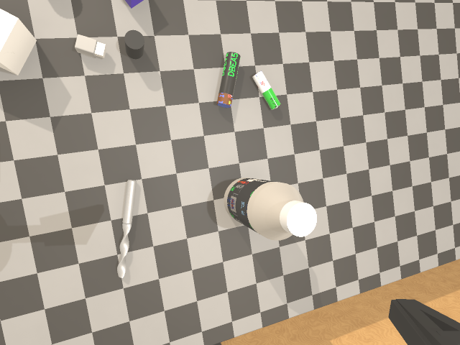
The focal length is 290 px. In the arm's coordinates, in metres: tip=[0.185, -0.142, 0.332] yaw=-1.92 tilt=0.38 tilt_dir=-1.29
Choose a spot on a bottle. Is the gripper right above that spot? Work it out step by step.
Bottle: at (269, 208)
Going straight down, the gripper lands at: (148, 192)
Gap right in the image ~ 0.105 m
Gap up in the image ~ -0.007 m
Image right, in the arm's axes = (cos(yaw), sin(yaw)) = (cos(-1.92), sin(-1.92)) = (-0.342, -0.940)
Image up, in the arm's axes = (-sin(yaw), cos(yaw)) = (0.940, -0.342)
Move = gap right * image right + gap up * image up = 0.105 * (-0.342, -0.940) + (-0.007) * (0.940, -0.342) = (-0.042, -0.096) m
Goal = tip + move = (0.185, -0.142) + (-0.042, -0.096) = (0.143, -0.238) m
Distance to move = sqrt((-0.042)**2 + (-0.096)**2) = 0.105 m
Lined up (within 0.02 m)? 0.105 >= 0.02, so no
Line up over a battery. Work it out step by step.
Battery: at (228, 80)
Going straight down, the gripper lands at: (148, 192)
Gap right in the image ~ 0.094 m
Gap up in the image ~ 0.136 m
Image right, in the arm's axes = (cos(yaw), sin(yaw)) = (cos(-1.92), sin(-1.92)) = (-0.342, -0.940)
Image up, in the arm's axes = (-sin(yaw), cos(yaw)) = (0.940, -0.342)
Move = gap right * image right + gap up * image up = 0.094 * (-0.342, -0.940) + 0.136 * (0.940, -0.342) = (0.096, -0.135) m
Goal = tip + move = (0.185, -0.142) + (0.096, -0.135) = (0.281, -0.277) m
Distance to move = sqrt(0.096**2 + (-0.135)**2) = 0.166 m
Lined up already (within 0.02 m)? 0.166 >= 0.02, so no
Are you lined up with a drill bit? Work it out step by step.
Drill bit: at (126, 225)
Going straight down, the gripper lands at: (148, 192)
Gap right in the image ~ -0.025 m
Gap up in the image ~ -0.037 m
Image right, in the arm's axes = (cos(yaw), sin(yaw)) = (cos(-1.92), sin(-1.92)) = (-0.342, -0.940)
Image up, in the arm's axes = (-sin(yaw), cos(yaw)) = (0.940, -0.342)
Move = gap right * image right + gap up * image up = -0.025 * (-0.342, -0.940) + (-0.037) * (0.940, -0.342) = (-0.026, 0.036) m
Goal = tip + move = (0.185, -0.142) + (-0.026, 0.036) = (0.159, -0.106) m
Distance to move = sqrt((-0.026)**2 + 0.036**2) = 0.044 m
Lined up (within 0.02 m)? 0.044 >= 0.02, so no
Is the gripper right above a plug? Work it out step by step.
Plug: at (90, 47)
Going straight down, the gripper lands at: (148, 192)
Gap right in the image ~ -0.060 m
Gap up in the image ~ 0.158 m
Image right, in the arm's axes = (cos(yaw), sin(yaw)) = (cos(-1.92), sin(-1.92)) = (-0.342, -0.940)
Image up, in the arm's axes = (-sin(yaw), cos(yaw)) = (0.940, -0.342)
Move = gap right * image right + gap up * image up = -0.060 * (-0.342, -0.940) + 0.158 * (0.940, -0.342) = (0.169, 0.002) m
Goal = tip + move = (0.185, -0.142) + (0.169, 0.002) = (0.354, -0.140) m
Distance to move = sqrt(0.169**2 + 0.002**2) = 0.169 m
Lined up (within 0.02 m)? 0.169 >= 0.02, so no
